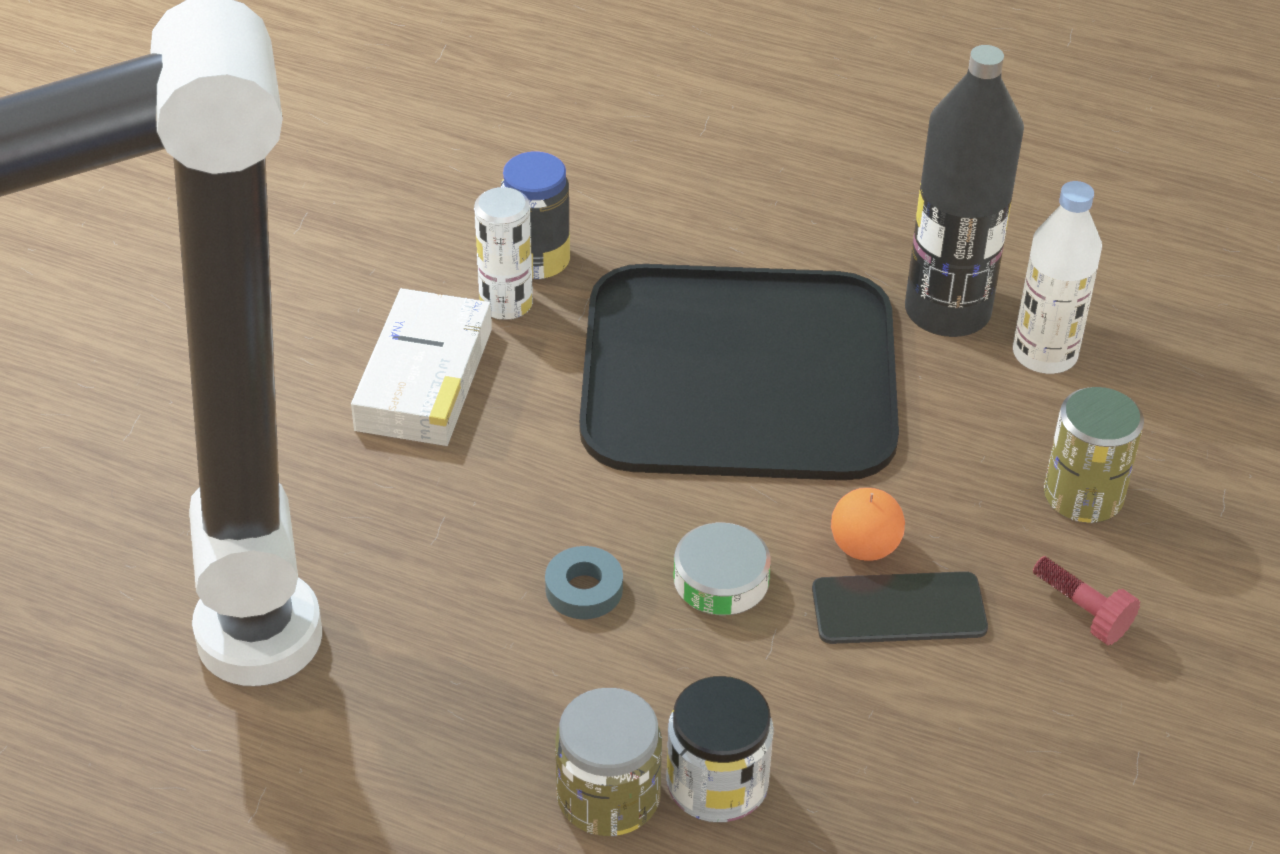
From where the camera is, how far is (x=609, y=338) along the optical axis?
2164 mm

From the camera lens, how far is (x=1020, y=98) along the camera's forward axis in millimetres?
2447

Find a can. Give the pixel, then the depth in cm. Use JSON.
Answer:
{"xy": [1093, 454], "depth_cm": 193.7}

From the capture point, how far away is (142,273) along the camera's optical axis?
7.306 ft

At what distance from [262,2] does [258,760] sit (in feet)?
3.548

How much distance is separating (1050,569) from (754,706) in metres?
0.343

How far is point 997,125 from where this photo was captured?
2.004m

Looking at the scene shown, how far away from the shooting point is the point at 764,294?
87.08 inches

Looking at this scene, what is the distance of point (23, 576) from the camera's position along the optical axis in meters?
1.946

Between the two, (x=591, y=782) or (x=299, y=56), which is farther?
(x=299, y=56)

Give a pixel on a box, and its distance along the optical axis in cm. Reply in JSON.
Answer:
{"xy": [422, 367], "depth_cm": 208.3}

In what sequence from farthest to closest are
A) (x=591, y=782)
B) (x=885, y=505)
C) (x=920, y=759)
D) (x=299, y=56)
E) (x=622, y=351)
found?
(x=299, y=56)
(x=622, y=351)
(x=885, y=505)
(x=920, y=759)
(x=591, y=782)

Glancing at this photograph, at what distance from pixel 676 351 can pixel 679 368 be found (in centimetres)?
2.4

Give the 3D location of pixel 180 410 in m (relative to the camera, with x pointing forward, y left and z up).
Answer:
(2.092, 0.439, 0.016)

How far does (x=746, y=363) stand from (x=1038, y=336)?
0.929ft

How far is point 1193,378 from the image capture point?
213.9 centimetres

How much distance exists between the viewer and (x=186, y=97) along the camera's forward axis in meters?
1.430

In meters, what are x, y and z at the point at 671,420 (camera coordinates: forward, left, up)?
(2.086, -0.030, 0.006)

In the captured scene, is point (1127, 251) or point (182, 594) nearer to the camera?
point (182, 594)
